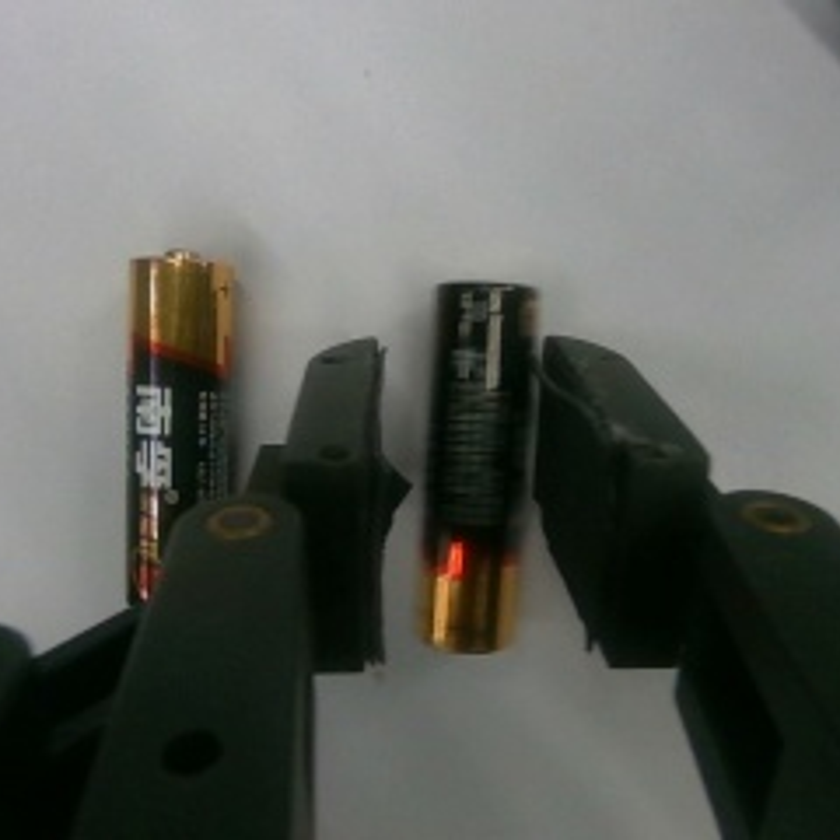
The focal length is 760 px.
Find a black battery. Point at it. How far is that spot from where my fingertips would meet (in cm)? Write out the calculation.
Where the fingertips would meet: pixel (464, 478), depth ≈ 11.2 cm
Black battery: pixel (477, 467), depth ≈ 9.5 cm
Ahead = object depth - fingertip depth = 9.5 - 11.2 = -1.7 cm
Right of the fingertips ≈ 0.0 cm
Down from the fingertips ≈ -0.3 cm
Distance = sqrt(ahead^2 + right^2 + down^2) = sqrt((-1.7)^2 + 0.0^2 + (-0.3)^2) = 1.7 cm
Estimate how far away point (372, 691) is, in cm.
11.7
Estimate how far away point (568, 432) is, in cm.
8.4
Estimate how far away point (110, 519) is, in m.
0.118
